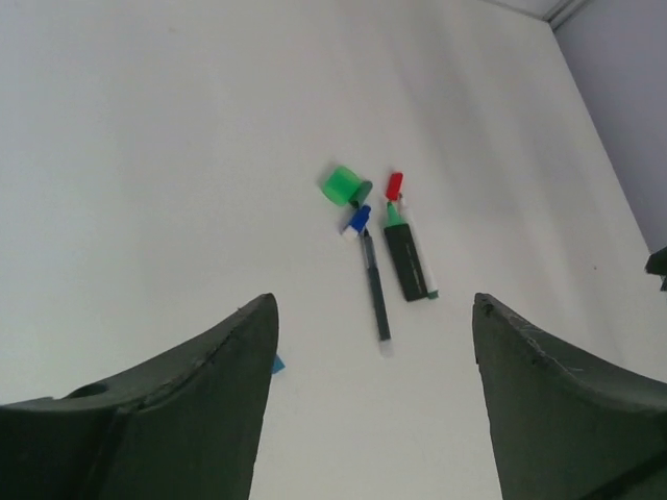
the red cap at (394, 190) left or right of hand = right
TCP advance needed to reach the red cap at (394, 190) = 25 cm
